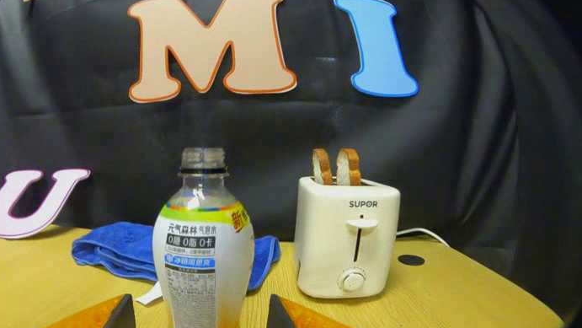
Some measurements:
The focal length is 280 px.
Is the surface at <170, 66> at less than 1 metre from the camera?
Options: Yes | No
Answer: Yes
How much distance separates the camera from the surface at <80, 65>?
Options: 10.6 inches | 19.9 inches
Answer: 19.9 inches
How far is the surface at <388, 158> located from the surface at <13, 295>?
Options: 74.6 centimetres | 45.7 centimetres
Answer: 74.6 centimetres
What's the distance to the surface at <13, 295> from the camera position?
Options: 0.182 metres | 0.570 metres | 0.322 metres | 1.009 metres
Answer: 0.182 metres
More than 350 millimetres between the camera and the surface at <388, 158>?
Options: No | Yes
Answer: Yes
